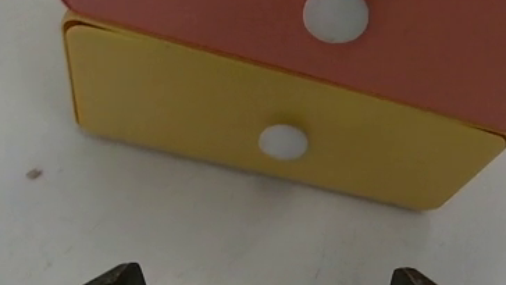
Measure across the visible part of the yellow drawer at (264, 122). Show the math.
Real size ≈ 18.1 cm
Opposite edges: (72, 71), (470, 178)
Apparent size = √((470 - 72)² + (178 - 71)²) = 412 px
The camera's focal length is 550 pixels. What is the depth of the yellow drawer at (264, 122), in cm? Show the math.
Depth = focal length × real size / apparent size = 550 × 18.1 / 412 = 24.2 cm
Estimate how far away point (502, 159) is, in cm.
32.7
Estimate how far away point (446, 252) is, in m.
0.286
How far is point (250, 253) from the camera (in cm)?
25.6
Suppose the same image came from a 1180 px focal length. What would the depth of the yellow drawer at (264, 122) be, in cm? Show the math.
Depth = focal length × real size / apparent size = 1180 × 18.1 / 412 = 51.8 cm
